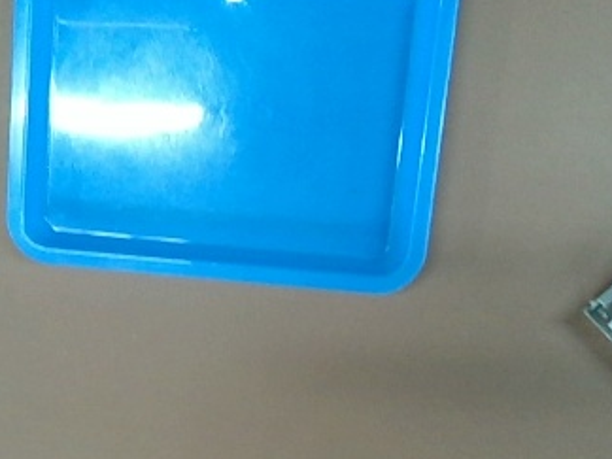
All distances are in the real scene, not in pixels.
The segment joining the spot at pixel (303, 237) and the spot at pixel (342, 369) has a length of 117 millimetres.
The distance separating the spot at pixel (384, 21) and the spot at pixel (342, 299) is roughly 222 millimetres.
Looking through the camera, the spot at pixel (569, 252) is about 621 millimetres away.
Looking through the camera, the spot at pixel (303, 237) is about 606 millimetres away.
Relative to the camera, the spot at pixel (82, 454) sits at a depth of 609 millimetres.
